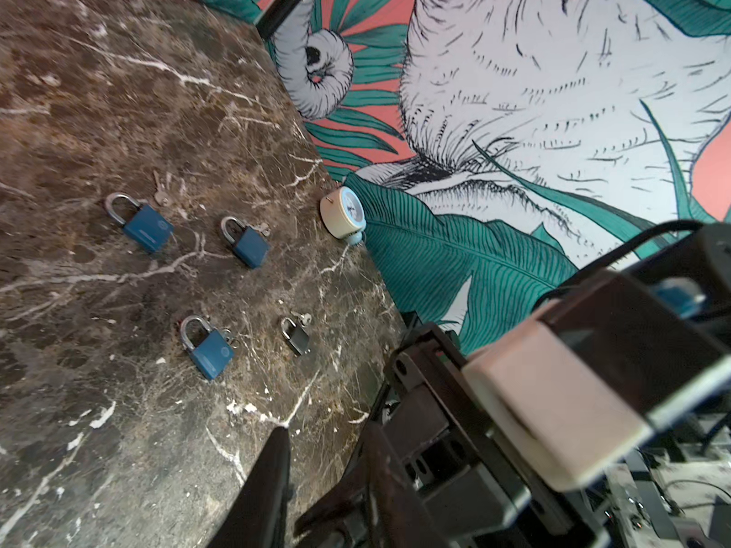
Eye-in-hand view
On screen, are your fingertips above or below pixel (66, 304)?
Below.

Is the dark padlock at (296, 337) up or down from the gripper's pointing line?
Down.

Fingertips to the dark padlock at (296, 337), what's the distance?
0.338 m.

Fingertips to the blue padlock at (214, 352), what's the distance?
0.257 m.

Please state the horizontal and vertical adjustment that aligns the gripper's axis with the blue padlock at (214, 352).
0.110 m to the left / 0.134 m down.

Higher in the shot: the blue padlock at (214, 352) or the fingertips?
The blue padlock at (214, 352).

